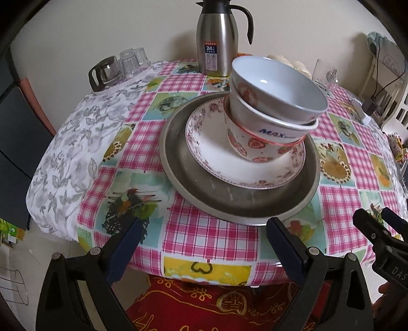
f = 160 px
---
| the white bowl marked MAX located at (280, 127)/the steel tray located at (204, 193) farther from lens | the steel tray |
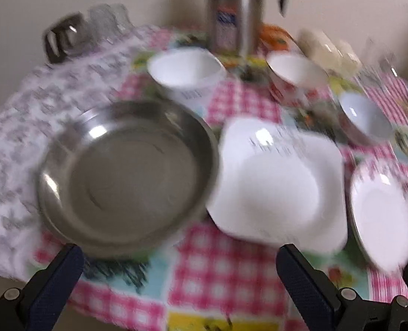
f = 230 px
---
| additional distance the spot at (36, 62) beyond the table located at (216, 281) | 48.1 cm |
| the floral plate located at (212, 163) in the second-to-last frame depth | 20.4 cm |
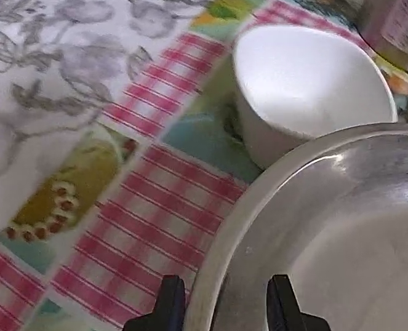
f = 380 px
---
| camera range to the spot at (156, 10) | 36.3 cm |
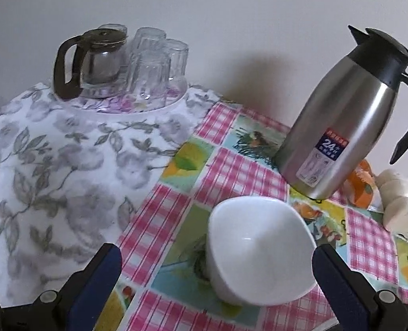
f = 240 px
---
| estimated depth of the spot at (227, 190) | 31.8 cm |
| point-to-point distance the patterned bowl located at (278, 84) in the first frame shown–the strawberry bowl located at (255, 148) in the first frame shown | 9.6 cm |
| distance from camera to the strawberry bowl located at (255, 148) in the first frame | 17.0 cm |
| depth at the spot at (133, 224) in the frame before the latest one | 23.2 cm |
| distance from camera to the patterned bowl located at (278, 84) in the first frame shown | 16.2 cm |
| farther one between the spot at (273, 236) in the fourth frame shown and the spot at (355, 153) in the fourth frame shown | the spot at (355, 153) in the fourth frame shown |
